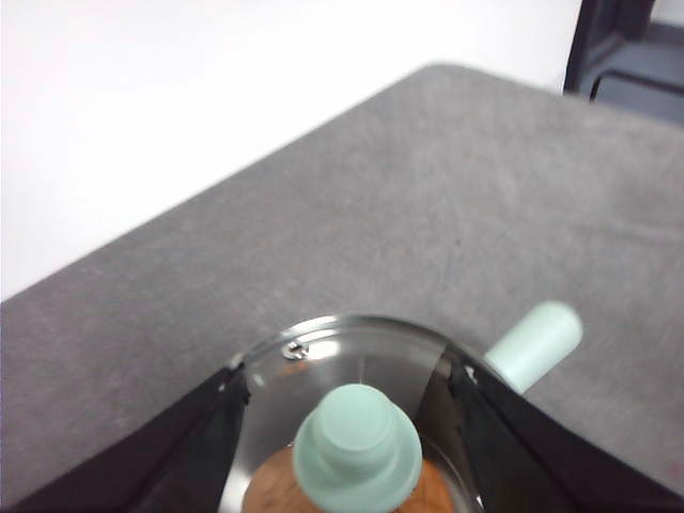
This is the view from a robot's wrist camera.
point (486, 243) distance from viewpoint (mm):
502
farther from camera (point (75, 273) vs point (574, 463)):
point (75, 273)
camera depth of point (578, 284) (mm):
455
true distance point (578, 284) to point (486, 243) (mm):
95
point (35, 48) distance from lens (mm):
396
